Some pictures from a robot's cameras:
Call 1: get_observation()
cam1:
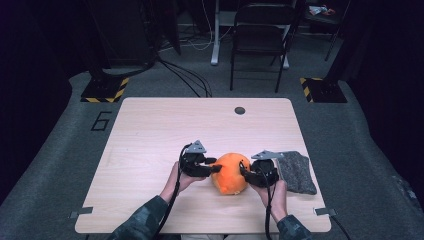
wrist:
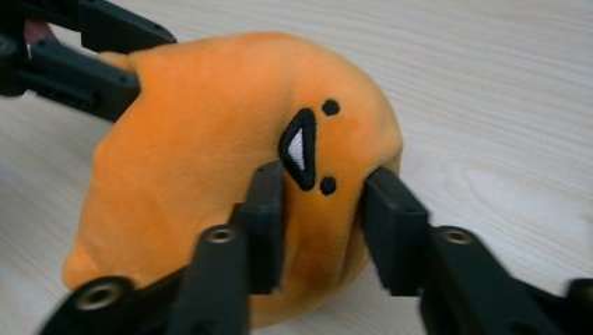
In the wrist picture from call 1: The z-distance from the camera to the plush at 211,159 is 9.5 centimeters.
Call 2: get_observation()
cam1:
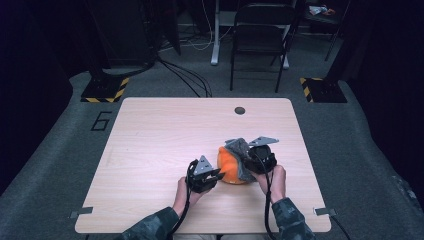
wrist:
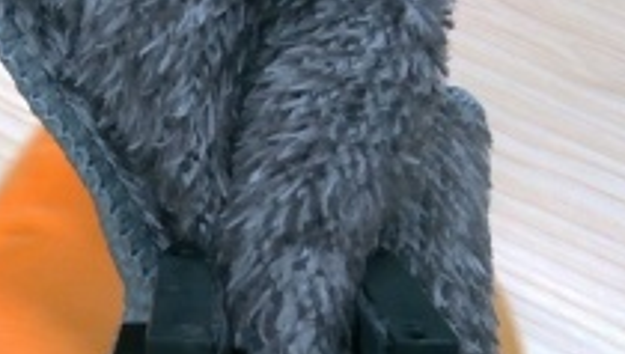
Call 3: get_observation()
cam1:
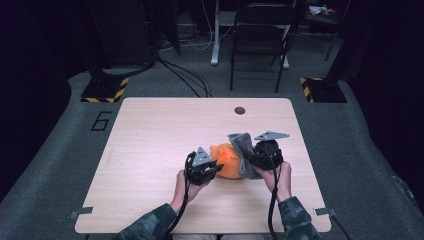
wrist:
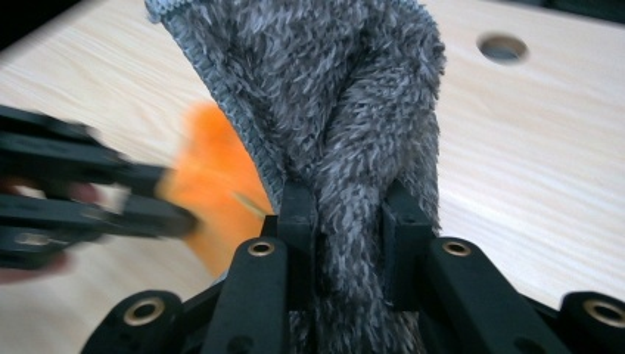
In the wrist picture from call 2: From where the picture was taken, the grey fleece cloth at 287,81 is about 9.9 centimeters away.
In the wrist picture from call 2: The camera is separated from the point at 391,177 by 9.7 centimeters.
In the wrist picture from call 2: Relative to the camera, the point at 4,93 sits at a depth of 26.1 centimeters.
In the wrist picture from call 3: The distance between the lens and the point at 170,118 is 33.3 centimeters.
